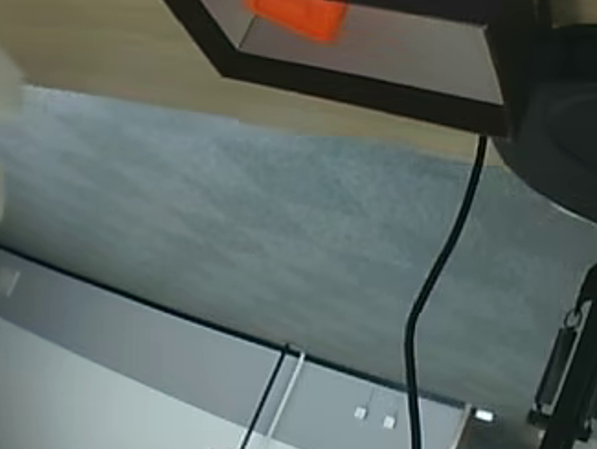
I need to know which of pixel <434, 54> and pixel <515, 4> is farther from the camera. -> pixel <434, 54>
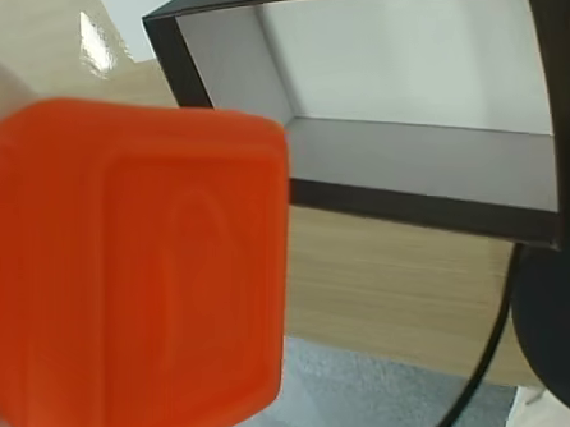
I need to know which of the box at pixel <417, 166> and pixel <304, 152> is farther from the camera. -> pixel <304, 152>
